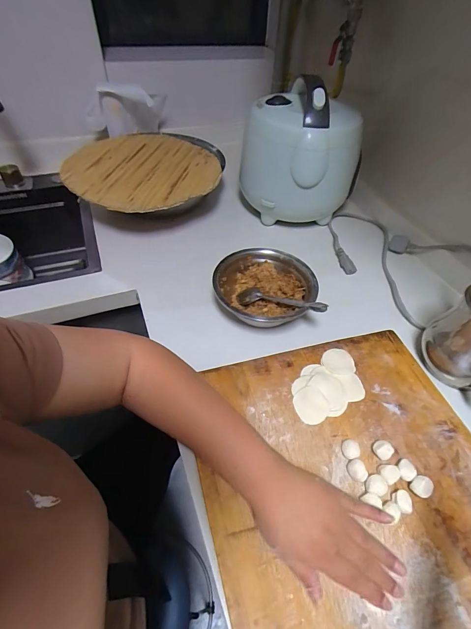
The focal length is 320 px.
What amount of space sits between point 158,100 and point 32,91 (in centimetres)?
30.4

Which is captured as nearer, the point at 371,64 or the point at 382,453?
the point at 382,453

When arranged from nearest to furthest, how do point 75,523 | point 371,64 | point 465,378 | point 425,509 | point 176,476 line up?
point 75,523 < point 425,509 < point 465,378 < point 371,64 < point 176,476

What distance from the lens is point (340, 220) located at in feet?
2.664

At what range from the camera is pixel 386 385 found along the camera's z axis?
46.4 centimetres

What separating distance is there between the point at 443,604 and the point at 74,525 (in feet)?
1.154

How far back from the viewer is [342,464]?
39.1 centimetres

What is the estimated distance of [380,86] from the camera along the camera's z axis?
32.41 inches

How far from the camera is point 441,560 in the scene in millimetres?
332

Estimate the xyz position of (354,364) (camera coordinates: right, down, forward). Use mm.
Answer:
(178, 75, 481)

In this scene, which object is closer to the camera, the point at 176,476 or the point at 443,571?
the point at 443,571

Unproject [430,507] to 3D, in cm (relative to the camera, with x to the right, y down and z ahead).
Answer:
(22.0, 21.7, 36.2)

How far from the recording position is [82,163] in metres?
0.698

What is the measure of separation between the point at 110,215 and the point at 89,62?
1.126 ft

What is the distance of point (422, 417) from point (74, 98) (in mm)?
990

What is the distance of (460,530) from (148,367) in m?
0.383

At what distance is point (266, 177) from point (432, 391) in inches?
19.69

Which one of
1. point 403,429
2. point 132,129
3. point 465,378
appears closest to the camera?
point 403,429

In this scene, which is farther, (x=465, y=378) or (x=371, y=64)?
(x=371, y=64)

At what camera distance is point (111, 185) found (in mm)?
630

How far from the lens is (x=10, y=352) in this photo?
24.7 centimetres

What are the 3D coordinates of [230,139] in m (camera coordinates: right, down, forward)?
(-0.015, -0.553, 1.014)

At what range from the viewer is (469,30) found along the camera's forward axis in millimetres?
744
